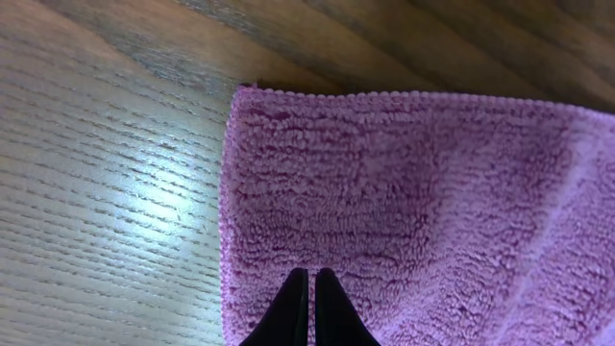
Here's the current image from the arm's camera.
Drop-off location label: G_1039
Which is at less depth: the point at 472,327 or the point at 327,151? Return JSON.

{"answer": "point at 327,151"}

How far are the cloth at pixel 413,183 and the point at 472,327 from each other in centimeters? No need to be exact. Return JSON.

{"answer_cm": 7}

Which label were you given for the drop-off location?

The drop-off location label is G_1039.

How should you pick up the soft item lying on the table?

Pinch it gently at an edge or corner and lift it slowly.

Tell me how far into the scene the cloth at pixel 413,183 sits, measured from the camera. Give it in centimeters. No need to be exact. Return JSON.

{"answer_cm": 10}

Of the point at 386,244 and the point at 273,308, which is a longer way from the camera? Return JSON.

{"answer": "point at 386,244"}

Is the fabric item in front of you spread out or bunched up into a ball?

Spread out, slightly rumpled

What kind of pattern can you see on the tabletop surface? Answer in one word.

Woodgrain

